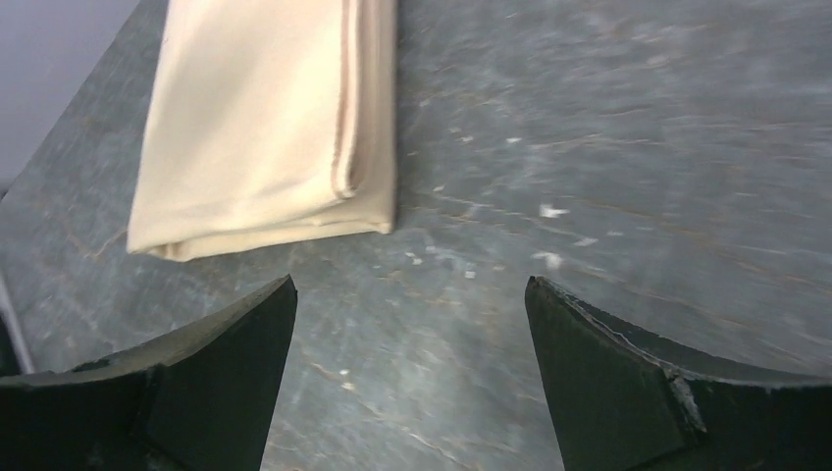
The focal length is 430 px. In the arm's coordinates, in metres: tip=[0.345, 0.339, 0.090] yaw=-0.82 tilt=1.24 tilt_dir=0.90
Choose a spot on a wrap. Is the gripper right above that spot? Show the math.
Wrap: pixel (265, 128)
Going straight down, the gripper lands at: (469, 313)
Error right in the picture ≈ -0.106 m
Error up in the picture ≈ 0.108 m
Picture right, in the arm's axes = (cos(yaw), sin(yaw)) = (cos(-0.82), sin(-0.82)) = (0.682, -0.731)
Picture up, in the arm's axes = (-sin(yaw), cos(yaw)) = (0.731, 0.682)
Move = error right * picture right + error up * picture up = -0.106 * (0.682, -0.731) + 0.108 * (0.731, 0.682) = (0.007, 0.151) m
New position = tip + move = (0.345, 0.339) + (0.007, 0.151) = (0.352, 0.490) m
Distance to move = sqrt(0.007^2 + 0.151^2) = 0.151 m
Lined up (within 0.02 m)? 0.151 >= 0.02, so no
